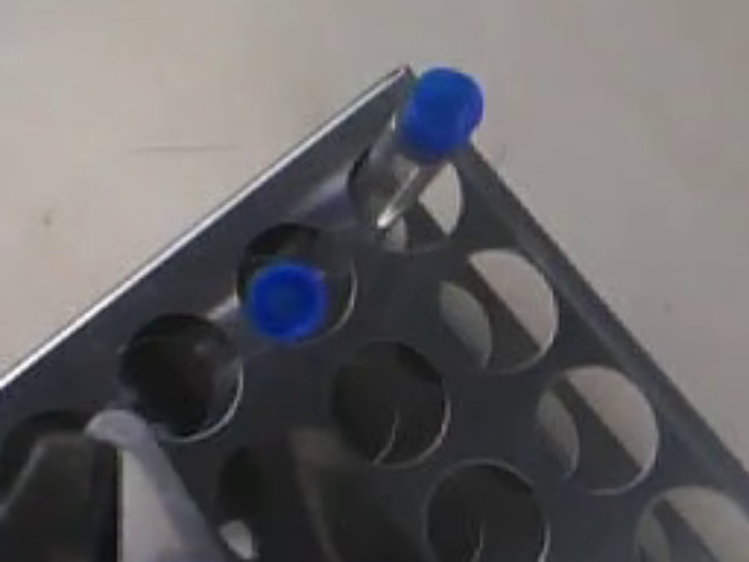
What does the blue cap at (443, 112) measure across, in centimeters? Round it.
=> 1 cm.
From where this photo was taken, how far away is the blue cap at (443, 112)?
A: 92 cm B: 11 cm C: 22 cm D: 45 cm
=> C
